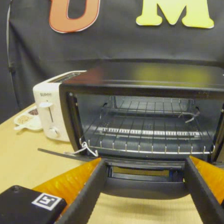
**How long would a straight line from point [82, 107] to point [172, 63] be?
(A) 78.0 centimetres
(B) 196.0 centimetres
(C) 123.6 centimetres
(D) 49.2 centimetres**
(D) 49.2 centimetres

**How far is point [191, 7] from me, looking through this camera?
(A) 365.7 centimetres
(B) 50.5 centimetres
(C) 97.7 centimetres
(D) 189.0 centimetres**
(B) 50.5 centimetres

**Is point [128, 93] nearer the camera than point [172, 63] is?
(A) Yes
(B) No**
(A) Yes

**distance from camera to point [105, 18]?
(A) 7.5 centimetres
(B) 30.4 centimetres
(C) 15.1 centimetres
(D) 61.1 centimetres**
(D) 61.1 centimetres

